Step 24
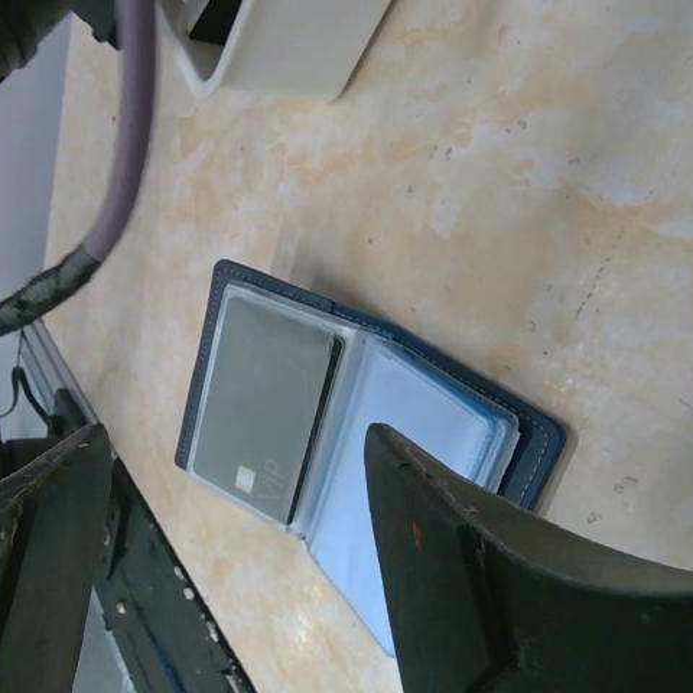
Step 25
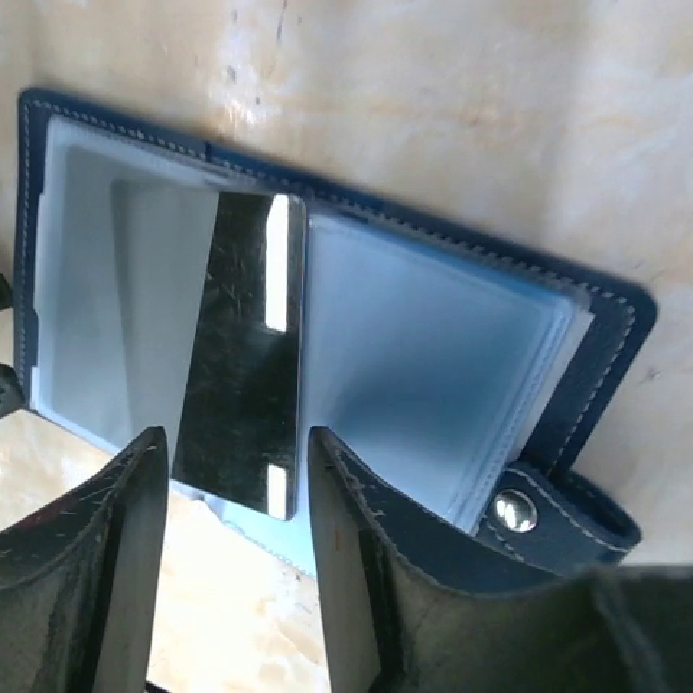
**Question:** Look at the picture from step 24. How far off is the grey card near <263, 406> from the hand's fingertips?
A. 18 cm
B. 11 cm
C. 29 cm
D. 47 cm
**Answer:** B. 11 cm

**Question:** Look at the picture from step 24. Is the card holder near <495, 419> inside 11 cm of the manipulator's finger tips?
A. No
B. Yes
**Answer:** B. Yes

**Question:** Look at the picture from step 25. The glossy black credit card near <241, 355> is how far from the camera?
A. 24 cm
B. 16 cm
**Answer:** B. 16 cm

